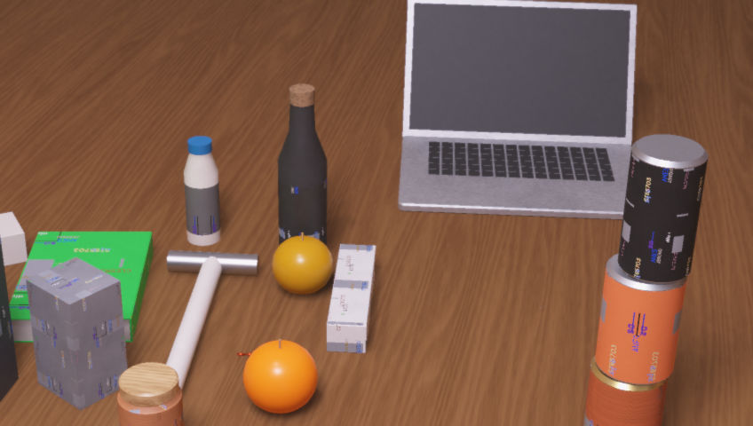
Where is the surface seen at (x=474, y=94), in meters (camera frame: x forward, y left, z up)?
(1.954, -0.148, 0.178)

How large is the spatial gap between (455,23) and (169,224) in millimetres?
550

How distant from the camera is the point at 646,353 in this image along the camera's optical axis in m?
1.20

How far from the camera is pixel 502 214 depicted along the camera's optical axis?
175.5 centimetres

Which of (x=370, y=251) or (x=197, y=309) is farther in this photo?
(x=370, y=251)

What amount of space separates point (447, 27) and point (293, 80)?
1.103 feet

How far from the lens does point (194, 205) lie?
1640 millimetres

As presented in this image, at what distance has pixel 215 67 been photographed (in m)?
2.22

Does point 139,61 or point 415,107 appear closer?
point 415,107

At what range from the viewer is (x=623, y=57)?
1.95m

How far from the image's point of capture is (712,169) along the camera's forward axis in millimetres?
1900

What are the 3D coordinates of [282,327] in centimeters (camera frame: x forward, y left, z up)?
(149.6, 10.8, -13.2)

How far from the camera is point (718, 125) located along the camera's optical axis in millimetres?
2046

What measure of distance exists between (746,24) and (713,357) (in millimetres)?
1194

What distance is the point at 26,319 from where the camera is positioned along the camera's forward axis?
56.97 inches

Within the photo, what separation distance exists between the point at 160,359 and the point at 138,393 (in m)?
0.23

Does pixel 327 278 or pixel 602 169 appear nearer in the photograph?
pixel 327 278

